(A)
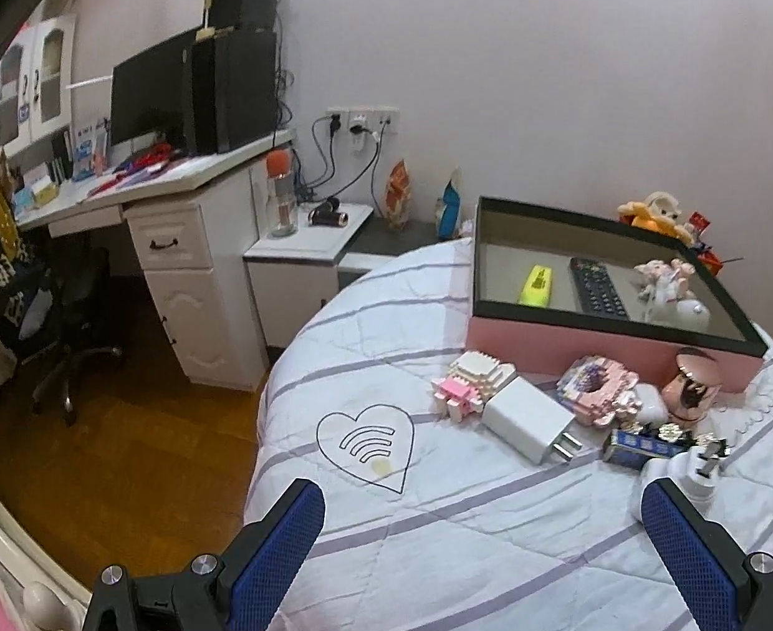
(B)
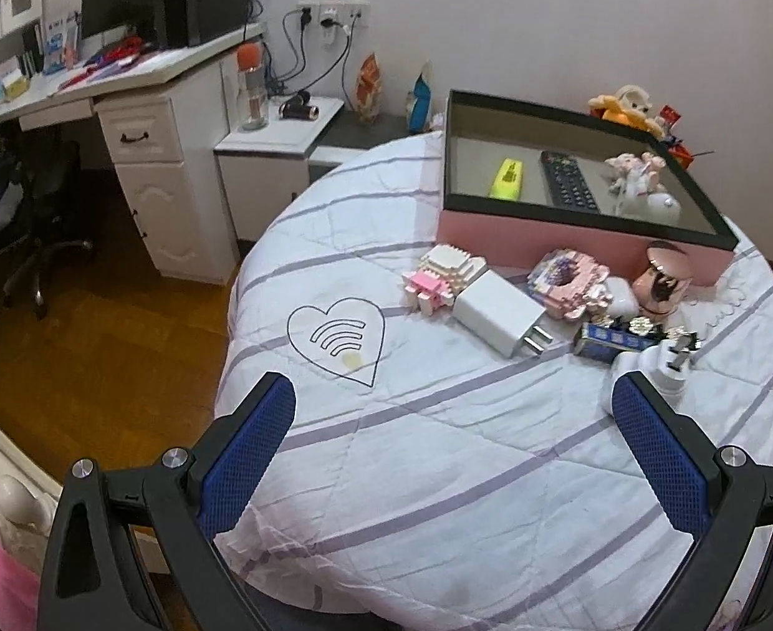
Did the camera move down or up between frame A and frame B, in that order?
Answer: Down.
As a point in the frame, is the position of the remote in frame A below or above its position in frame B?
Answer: Below.
